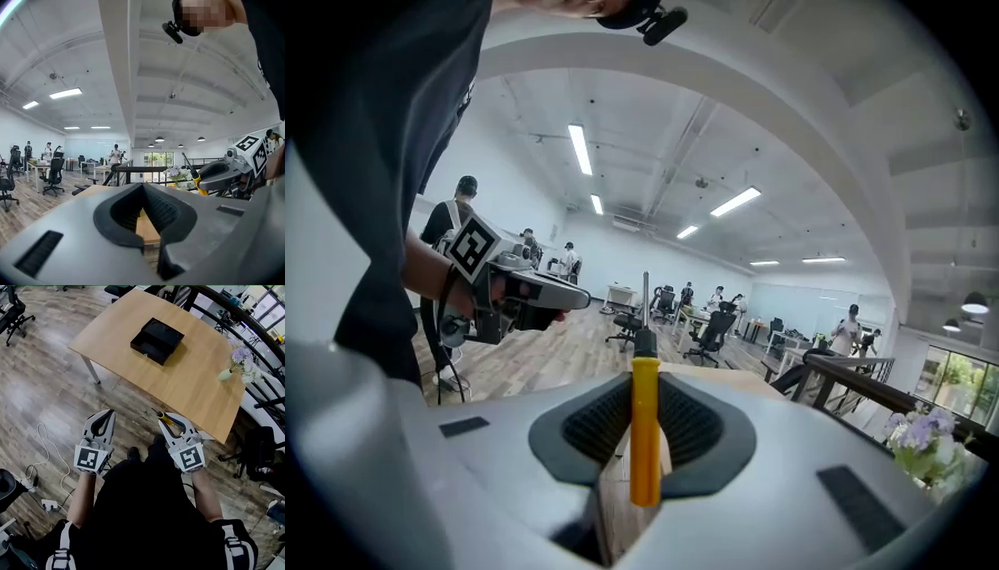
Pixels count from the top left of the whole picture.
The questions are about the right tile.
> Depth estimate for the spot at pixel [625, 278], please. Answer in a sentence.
In camera coordinates, the spot at pixel [625, 278] has a depth of 565cm.
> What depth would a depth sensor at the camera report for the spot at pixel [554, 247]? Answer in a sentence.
From where the picture was taken, the spot at pixel [554, 247] is about 524cm away.
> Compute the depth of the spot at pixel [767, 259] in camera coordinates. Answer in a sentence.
In this image, the depth of the spot at pixel [767, 259] is roughly 569cm.
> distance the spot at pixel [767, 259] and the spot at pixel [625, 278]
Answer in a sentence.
Going straight from the spot at pixel [767, 259] to the spot at pixel [625, 278] covers 549cm.
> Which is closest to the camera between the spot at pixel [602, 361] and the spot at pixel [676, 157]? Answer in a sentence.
Of the spot at pixel [602, 361] and the spot at pixel [676, 157], the lower depth value goes to the spot at pixel [602, 361].
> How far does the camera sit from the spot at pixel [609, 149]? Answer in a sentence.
The spot at pixel [609, 149] has a depth from the camera of 262cm.
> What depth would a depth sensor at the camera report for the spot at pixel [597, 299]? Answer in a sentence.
The spot at pixel [597, 299] appears at a camera distance of 558cm.
